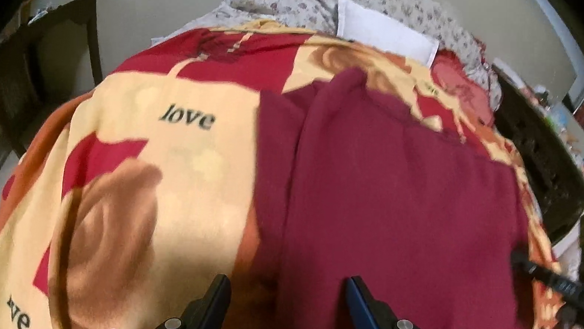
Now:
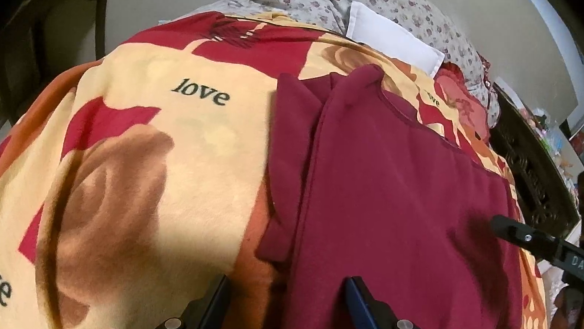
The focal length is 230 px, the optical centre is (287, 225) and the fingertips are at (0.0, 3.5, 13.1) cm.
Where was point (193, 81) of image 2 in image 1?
[179, 106]
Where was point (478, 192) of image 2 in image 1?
[482, 185]
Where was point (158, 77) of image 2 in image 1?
[147, 106]
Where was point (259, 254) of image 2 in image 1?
[252, 273]
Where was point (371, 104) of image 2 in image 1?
[357, 108]
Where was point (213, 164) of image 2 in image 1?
[202, 191]
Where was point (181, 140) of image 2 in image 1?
[170, 171]
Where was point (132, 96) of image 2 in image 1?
[122, 128]
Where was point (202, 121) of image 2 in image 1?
[189, 148]
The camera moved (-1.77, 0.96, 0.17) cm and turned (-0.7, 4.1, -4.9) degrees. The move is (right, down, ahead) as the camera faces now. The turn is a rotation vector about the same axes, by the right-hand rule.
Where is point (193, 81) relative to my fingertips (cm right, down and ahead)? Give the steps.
Same point in image 1: (179, 106)
Lens distortion: significant, but it mostly cancels in the depth
Corrected for the turn = (179, 106) rotated by (0.7, -4.1, 4.9) degrees = (169, 88)
Disparity in x = 169 - 193 = -24 px
Pixels from centre = 169 - 287 = -118 px
Depth = (focal length * move right - pixels from centre * move ahead) / disparity = (230 * (-1.77) - (-118) * 0.17) / (-24) = (-407.1 - (-20.06)) / (-24) = -387.04 / (-24) = 16.1 cm
Right of the camera ~ -8.2 cm
Down from the camera ~ -12.7 cm
From the fingertips = (right, down, depth) - fingertips = (-8.2, -12.7, 16.1) - (0.0, 3.5, 13.1) = (-8.2, -16.2, 3.0) cm
Would closing now pinch that exact spot? no
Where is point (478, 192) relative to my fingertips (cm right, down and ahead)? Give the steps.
Same point in image 1: (482, 185)
Lens distortion: too large to triangulate
Depth by eye ~ 18.9 cm
Right of the camera ~ 21.5 cm
Down from the camera ~ -3.8 cm
From the fingertips = (right, down, depth) - fingertips = (21.5, -3.8, 18.9) - (0.0, 3.5, 13.1) = (21.5, -7.3, 5.8) cm
Would closing now pinch that exact spot? no
